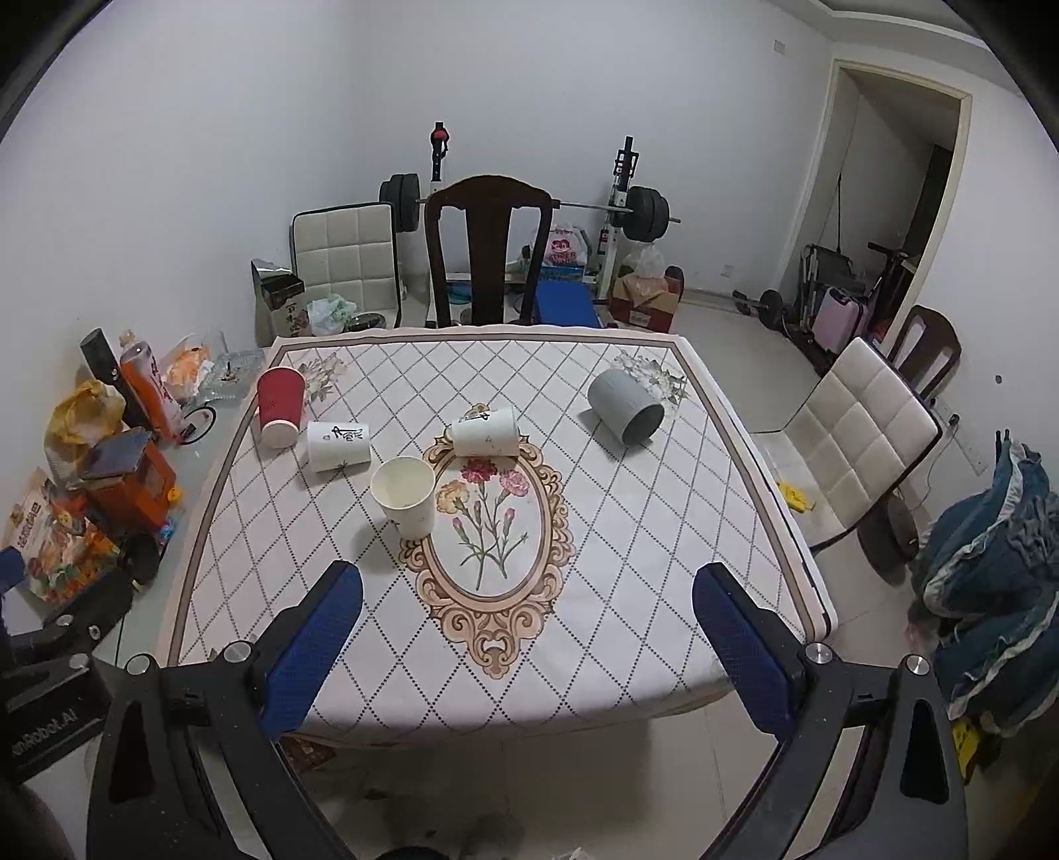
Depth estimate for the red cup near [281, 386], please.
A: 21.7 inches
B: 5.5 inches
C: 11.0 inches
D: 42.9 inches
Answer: A
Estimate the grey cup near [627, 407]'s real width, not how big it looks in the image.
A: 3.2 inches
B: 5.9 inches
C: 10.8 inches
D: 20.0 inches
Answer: A
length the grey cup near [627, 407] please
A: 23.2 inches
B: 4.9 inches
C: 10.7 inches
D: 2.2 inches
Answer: B
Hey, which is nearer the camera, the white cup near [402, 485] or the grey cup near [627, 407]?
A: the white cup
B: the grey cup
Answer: A
